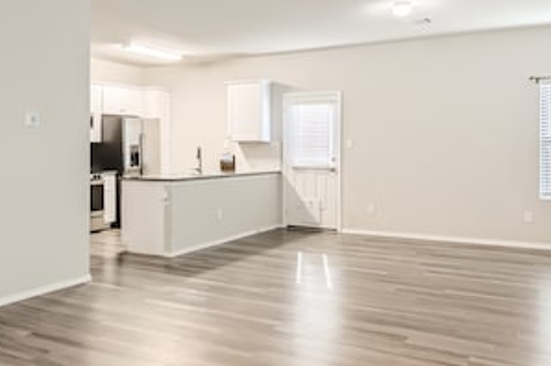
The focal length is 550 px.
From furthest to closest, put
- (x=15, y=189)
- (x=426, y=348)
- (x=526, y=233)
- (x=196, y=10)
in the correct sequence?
(x=526, y=233) > (x=196, y=10) > (x=15, y=189) > (x=426, y=348)

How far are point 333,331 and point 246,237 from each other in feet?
13.2

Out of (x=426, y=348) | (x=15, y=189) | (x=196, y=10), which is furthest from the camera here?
(x=196, y=10)

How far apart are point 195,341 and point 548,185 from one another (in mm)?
5374

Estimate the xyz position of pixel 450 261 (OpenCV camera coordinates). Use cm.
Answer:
(186, 84, 633)

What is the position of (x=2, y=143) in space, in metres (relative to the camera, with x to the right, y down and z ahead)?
(-2.20, -0.32, 4.18)

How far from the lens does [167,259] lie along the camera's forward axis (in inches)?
240

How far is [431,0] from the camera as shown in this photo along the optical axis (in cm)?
572

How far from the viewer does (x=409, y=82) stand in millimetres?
7786

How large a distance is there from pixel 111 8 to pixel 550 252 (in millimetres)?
5745

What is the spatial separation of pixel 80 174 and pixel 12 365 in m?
2.22

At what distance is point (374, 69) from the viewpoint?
7.99m

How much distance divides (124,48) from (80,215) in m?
3.49

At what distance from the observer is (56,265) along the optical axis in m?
4.71

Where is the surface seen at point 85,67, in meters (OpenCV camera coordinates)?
(-1.79, -1.09, 4.94)

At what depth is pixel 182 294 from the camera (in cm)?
462

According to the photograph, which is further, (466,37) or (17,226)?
(466,37)

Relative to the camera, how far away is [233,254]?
6.50 metres

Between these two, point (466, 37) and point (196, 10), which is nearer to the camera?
point (196, 10)

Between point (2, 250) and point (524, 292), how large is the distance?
4.36 meters

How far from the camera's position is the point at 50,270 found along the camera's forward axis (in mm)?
4659

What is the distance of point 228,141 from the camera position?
29.6 ft
